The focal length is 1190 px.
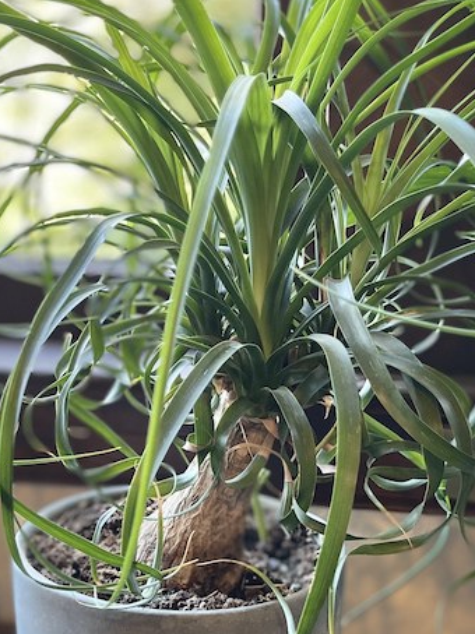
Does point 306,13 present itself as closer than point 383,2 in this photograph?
Yes

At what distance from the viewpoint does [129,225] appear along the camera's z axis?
0.65 metres

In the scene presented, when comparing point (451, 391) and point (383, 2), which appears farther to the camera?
point (383, 2)

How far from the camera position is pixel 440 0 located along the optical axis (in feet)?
1.86

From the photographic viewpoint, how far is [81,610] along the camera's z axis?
0.59 metres

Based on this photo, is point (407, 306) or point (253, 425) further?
point (407, 306)

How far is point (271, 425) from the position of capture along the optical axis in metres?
0.61

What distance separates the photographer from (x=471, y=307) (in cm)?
85

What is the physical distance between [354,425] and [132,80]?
8.2 inches

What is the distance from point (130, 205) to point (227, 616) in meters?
0.32

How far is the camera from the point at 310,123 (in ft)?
1.62

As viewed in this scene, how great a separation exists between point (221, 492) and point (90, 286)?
5.4 inches

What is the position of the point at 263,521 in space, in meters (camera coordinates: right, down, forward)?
(0.02, 0.13, 0.73)

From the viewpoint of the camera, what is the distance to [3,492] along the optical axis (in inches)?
19.3

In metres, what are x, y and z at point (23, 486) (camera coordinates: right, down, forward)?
(-0.17, 0.13, 0.93)

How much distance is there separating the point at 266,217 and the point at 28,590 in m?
0.23

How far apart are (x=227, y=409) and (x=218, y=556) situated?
107 mm

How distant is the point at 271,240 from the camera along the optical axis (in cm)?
58

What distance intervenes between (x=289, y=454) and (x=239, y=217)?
0.15m

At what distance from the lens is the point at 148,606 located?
1.97 ft

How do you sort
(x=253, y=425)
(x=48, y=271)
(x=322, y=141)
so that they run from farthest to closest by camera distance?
(x=48, y=271)
(x=253, y=425)
(x=322, y=141)

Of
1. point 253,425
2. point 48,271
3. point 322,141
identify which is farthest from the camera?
point 48,271

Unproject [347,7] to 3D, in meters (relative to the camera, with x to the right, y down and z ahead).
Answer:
(0.05, -0.14, 0.55)
